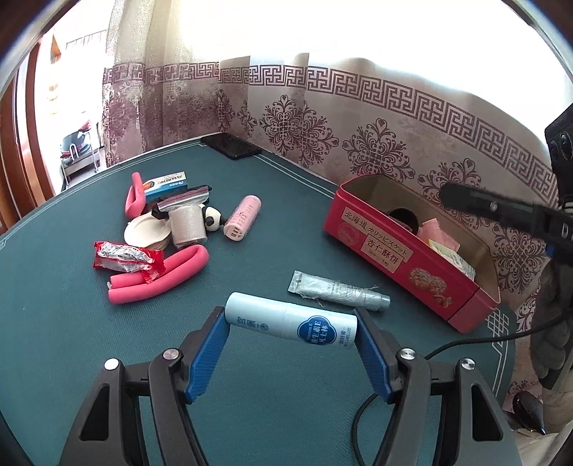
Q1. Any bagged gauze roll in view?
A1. Yes

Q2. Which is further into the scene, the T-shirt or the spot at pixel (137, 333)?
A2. I can't tell, because I don't see any T-shirt.

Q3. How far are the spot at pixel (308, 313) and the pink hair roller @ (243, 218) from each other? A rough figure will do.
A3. Measured in 3D, the distance from the spot at pixel (308, 313) to the pink hair roller @ (243, 218) is 179 mm.

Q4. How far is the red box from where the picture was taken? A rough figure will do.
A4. The red box is at a depth of 222 mm.

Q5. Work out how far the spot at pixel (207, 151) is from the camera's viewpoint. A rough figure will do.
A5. The z-distance from the camera to the spot at pixel (207, 151) is 439 mm.

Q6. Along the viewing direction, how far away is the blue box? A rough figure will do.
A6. Relative to the camera, the blue box sits at a depth of 296 mm.

